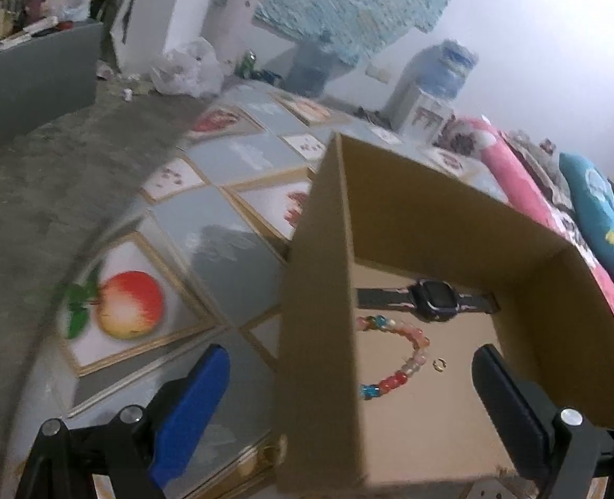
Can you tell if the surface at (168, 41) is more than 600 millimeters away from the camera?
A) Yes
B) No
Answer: A)
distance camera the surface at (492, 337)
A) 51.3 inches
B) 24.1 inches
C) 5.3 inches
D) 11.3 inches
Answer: D)
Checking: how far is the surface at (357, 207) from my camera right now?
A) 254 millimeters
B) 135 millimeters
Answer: A)
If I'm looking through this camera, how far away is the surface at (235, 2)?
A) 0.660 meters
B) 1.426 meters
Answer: B)
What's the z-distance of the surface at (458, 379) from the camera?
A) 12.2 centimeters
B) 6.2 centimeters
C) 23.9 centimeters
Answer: C)
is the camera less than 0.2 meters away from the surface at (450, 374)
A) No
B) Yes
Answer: A)
